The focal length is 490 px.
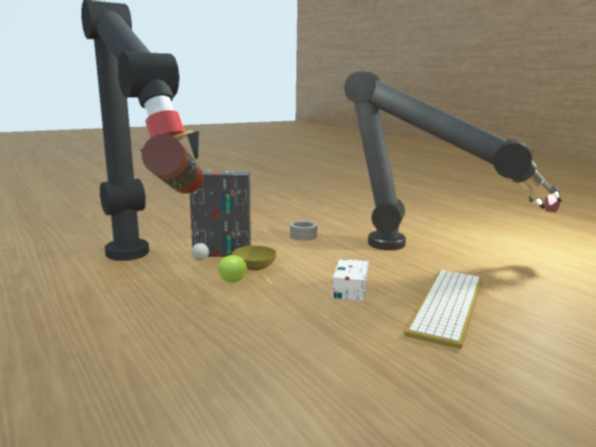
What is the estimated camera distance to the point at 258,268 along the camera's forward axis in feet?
4.978

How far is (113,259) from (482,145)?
1212mm

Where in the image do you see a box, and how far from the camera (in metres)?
(222,212), 1.604 metres

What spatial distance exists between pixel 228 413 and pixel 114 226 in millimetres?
920

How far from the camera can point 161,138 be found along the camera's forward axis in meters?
1.032

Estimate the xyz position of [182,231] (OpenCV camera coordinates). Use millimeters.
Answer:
(-450, 31, 1911)

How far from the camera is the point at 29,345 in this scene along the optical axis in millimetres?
1094

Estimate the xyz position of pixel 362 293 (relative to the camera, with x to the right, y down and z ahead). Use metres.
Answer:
(0.175, 0.191, 1.335)

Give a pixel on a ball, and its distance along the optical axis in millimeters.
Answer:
[199, 251], 1582 millimeters

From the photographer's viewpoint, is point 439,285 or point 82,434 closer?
point 82,434

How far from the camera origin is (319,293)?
4.536 ft

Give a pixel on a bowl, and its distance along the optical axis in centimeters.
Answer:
(256,254), 161.6 centimeters

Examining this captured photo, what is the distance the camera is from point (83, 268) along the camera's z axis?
153.1cm

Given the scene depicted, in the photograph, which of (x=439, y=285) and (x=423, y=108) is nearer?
(x=439, y=285)

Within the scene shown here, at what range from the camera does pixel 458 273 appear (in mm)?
1546

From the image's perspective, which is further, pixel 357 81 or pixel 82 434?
pixel 357 81

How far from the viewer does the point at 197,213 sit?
5.269ft

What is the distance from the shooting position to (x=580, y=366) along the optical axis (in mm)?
1052

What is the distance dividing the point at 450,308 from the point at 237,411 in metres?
0.639

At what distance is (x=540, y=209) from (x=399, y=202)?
95.8cm
